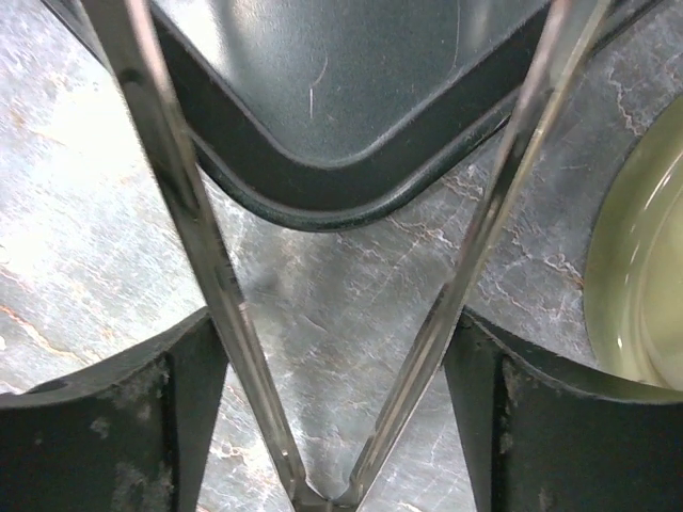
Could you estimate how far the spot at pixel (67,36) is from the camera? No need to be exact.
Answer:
About 13 cm.
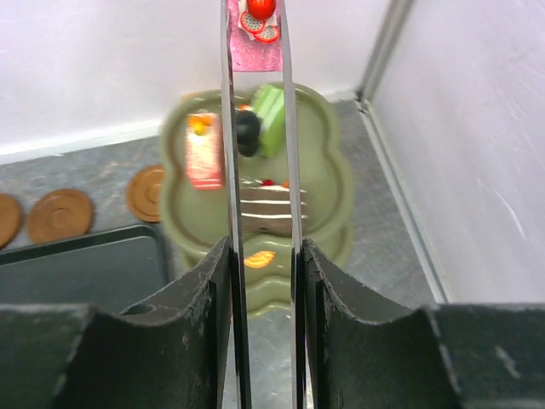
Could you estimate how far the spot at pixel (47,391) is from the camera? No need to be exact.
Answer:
About 3 cm.
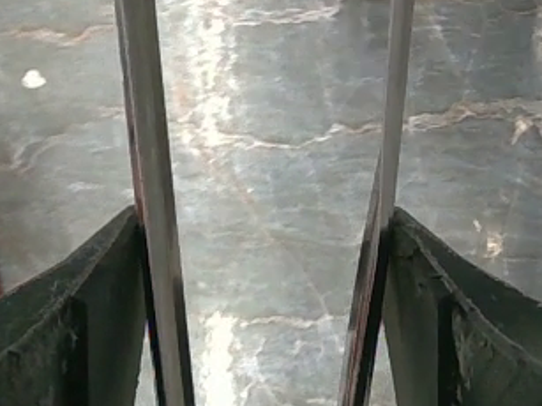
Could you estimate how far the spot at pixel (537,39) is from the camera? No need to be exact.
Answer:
About 18 cm.
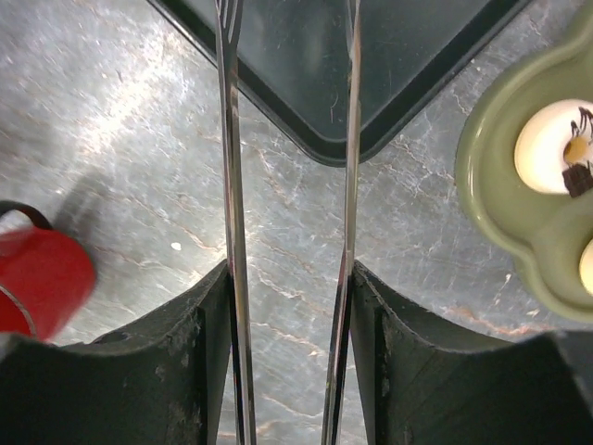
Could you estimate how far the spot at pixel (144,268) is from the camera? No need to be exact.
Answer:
About 30 cm.
